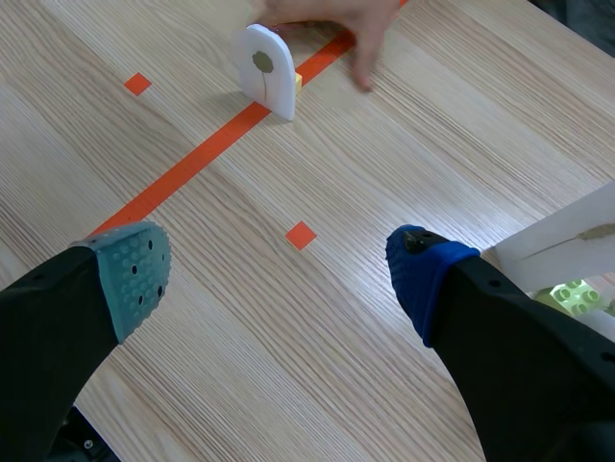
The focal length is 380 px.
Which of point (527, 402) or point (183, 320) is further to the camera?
point (183, 320)

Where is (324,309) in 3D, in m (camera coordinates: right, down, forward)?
(0.009, 0.066, 0.309)

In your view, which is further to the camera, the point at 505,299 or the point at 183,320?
the point at 183,320

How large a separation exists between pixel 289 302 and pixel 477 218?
0.187 m

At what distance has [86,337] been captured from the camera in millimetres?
95

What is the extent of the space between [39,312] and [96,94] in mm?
348

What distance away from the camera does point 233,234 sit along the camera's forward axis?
1.060 ft

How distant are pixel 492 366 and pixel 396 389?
23.2 centimetres

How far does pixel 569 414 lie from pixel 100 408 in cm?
30.7

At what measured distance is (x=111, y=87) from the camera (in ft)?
1.185

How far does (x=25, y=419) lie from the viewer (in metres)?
0.076

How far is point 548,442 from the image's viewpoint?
0.223ft

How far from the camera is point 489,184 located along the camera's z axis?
0.356m

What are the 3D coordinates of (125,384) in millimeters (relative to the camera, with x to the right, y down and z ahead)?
(-141, 117, 280)

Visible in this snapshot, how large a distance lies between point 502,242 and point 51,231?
0.384 m

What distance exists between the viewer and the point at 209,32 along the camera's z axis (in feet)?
1.281

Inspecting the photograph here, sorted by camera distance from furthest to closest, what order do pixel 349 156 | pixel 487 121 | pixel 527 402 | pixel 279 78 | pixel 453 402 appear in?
1. pixel 487 121
2. pixel 349 156
3. pixel 279 78
4. pixel 453 402
5. pixel 527 402

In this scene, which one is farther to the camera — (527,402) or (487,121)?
(487,121)

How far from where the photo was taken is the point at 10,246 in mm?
305

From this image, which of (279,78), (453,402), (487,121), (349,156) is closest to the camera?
(453,402)

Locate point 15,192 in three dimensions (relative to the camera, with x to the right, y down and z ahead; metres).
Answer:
(-0.257, -0.031, 0.320)

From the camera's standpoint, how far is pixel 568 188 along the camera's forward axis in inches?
14.17

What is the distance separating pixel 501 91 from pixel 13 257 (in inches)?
18.93
